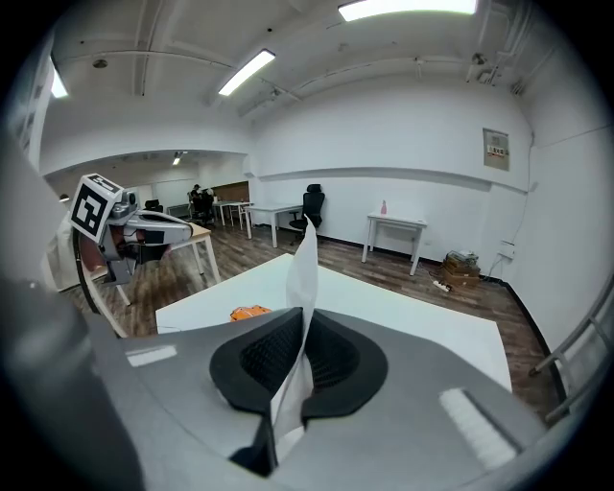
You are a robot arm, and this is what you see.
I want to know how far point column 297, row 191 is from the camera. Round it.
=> 2.8 metres
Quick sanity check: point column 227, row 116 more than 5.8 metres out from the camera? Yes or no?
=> no
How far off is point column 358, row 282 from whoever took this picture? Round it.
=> 0.5 metres
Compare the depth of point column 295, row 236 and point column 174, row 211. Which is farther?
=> point column 174, row 211
